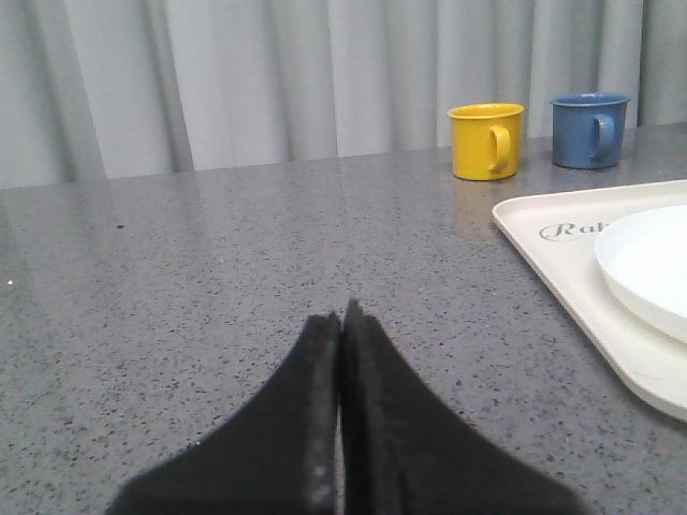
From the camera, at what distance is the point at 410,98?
0.717 meters

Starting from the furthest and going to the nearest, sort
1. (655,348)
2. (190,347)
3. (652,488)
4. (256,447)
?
(190,347), (655,348), (652,488), (256,447)

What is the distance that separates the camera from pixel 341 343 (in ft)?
0.377

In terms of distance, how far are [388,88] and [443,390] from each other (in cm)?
52.4

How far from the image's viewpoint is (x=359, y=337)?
0.347 feet

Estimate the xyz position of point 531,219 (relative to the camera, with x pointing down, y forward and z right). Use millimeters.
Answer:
(-12, 429, 152)

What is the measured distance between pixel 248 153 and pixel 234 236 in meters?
0.279

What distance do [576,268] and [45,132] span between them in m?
0.679

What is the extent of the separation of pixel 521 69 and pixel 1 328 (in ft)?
2.119

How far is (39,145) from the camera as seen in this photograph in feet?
2.339

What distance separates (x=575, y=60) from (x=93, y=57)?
619mm

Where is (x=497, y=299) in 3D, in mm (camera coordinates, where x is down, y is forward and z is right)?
(40, 320, 93)

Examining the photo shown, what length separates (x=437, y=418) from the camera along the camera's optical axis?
7.7 cm

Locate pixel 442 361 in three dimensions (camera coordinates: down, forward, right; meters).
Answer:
(0.065, 0.268, 0.050)

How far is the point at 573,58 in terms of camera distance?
0.694m

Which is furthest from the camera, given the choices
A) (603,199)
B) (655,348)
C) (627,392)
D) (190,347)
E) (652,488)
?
(603,199)

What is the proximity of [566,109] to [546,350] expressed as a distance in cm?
36.0

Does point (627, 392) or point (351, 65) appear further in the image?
point (351, 65)

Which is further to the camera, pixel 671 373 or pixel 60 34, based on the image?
pixel 60 34

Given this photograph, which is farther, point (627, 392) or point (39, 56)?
point (39, 56)

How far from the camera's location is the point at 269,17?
668 millimetres

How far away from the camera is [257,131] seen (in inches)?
28.05

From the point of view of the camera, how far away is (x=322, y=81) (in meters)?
0.700
